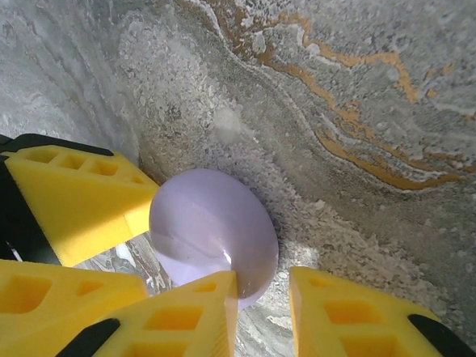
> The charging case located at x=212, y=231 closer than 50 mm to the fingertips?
yes
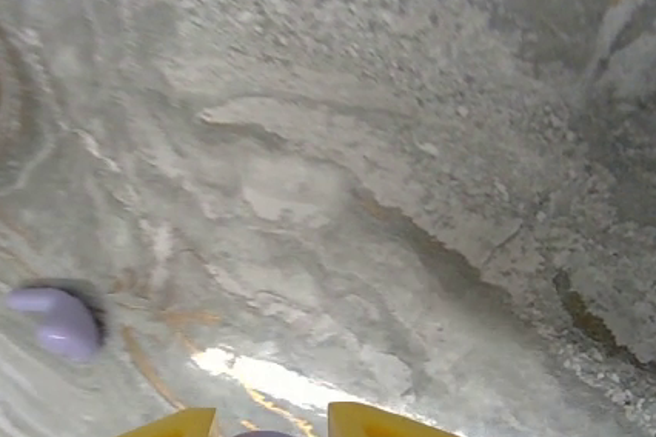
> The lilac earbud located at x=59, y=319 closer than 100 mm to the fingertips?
yes
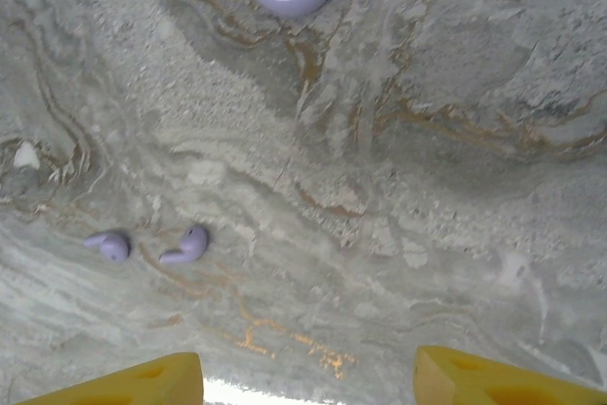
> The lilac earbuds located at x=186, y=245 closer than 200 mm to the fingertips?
yes
